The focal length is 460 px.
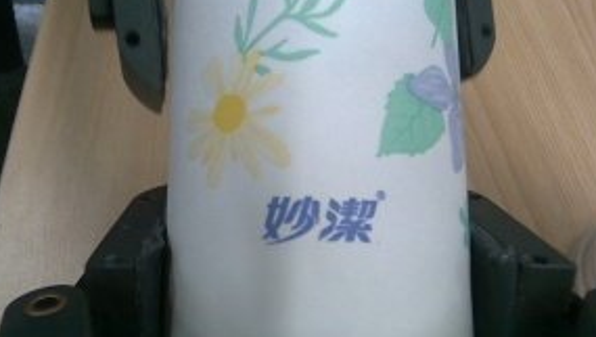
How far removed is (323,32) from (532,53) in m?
0.241

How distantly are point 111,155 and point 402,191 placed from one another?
0.532 ft

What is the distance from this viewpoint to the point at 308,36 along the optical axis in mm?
70

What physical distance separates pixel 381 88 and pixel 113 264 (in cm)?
4.8

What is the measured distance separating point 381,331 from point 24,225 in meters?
0.164

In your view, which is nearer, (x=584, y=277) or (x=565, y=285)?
(x=565, y=285)

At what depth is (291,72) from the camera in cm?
6.9

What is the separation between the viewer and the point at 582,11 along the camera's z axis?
0.975ft

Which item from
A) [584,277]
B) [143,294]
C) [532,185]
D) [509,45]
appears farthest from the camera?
[509,45]

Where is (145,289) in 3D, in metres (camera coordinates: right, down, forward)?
(-0.024, 0.019, 0.069)

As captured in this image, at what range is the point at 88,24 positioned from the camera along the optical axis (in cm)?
24.1

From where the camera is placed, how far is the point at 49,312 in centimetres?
6.2

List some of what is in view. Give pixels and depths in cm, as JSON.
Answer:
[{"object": "paper cup", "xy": [314, 149], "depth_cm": 6.8}]

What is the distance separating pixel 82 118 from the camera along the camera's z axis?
207mm

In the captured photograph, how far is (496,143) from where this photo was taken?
0.750ft

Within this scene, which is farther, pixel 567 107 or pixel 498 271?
pixel 567 107

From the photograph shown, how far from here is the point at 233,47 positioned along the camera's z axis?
7.2 centimetres

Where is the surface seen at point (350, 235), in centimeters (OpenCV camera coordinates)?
(0.8, 1.0, 6.7)
